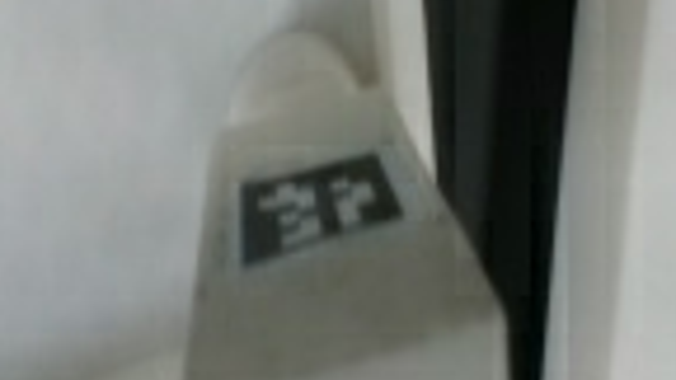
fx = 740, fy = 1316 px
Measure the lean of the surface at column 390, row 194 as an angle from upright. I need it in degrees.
About 3 degrees.

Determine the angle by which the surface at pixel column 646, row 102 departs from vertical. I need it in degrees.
About 87 degrees.

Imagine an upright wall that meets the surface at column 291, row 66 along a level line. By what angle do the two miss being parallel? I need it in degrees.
About 68 degrees.

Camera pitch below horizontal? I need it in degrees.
About 69 degrees.

